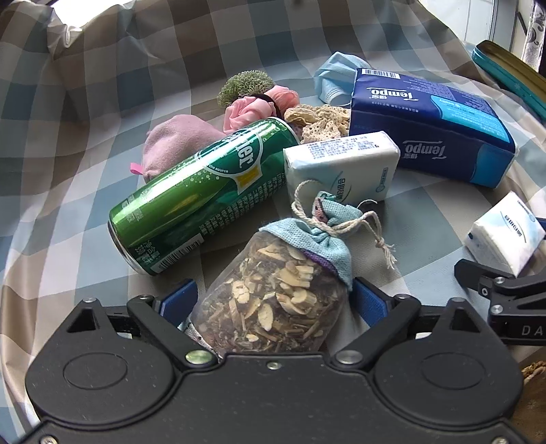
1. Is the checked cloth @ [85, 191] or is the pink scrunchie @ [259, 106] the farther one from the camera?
The checked cloth.
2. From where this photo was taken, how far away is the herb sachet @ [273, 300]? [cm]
11.1cm.
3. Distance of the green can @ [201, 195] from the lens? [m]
0.148m.
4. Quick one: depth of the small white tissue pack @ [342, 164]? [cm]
14.4cm.
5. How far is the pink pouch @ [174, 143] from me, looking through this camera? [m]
0.181m.
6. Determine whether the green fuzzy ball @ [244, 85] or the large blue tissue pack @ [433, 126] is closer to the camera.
The large blue tissue pack.
